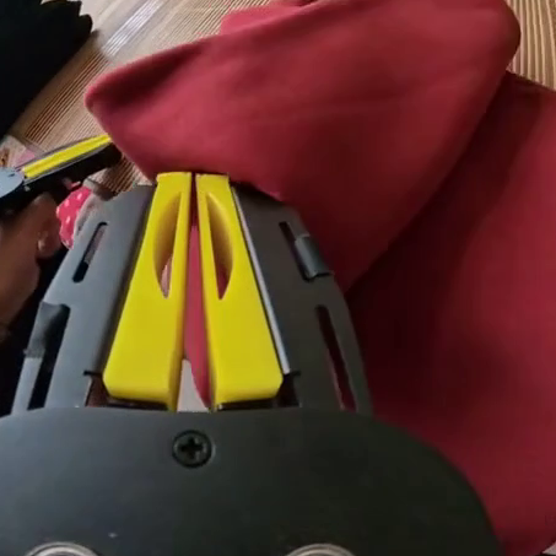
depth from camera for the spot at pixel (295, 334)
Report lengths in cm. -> It's 7.7 cm away.
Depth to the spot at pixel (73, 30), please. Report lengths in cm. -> 45.0 cm or so.
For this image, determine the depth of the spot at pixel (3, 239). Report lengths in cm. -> Its depth is about 25.7 cm.
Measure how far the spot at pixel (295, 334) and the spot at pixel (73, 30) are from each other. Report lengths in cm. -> 71.4 cm or so.
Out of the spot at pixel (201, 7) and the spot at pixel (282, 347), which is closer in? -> That would be the spot at pixel (282, 347).
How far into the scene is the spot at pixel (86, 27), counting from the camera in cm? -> I'd say 47.3 cm.
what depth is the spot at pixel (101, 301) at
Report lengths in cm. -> I'd estimate 7.1 cm.
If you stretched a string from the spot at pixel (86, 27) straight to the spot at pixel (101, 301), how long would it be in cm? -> It comes to 71.1 cm.
